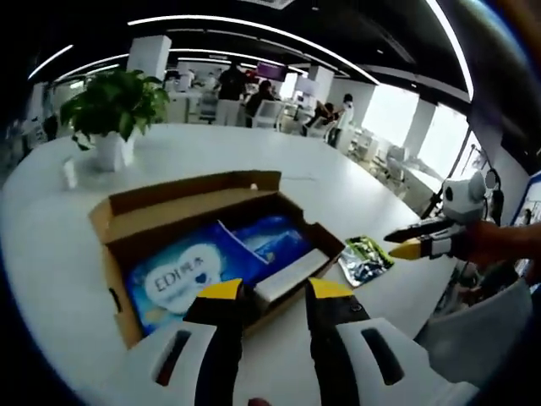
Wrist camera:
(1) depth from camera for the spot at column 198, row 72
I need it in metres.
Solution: 4.31 m
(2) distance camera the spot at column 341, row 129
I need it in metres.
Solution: 3.47 m
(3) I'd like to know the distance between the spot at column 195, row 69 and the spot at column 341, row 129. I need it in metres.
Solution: 5.18 m
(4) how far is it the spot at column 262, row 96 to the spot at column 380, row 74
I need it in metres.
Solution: 4.47 m
